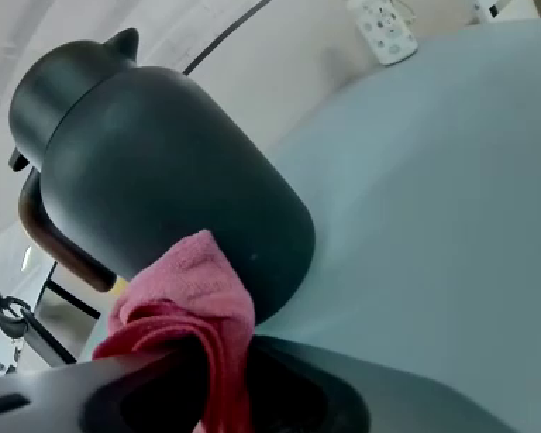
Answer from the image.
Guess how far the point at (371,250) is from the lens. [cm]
It's roughly 13.1 cm from the lens.

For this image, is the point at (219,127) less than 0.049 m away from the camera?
No

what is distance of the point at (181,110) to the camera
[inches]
Roughly 3.5 in from the viewpoint.

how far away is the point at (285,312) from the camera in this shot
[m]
Estimated at 0.138 m.

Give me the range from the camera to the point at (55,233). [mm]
Around 120 mm.

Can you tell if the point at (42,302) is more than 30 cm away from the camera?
Yes

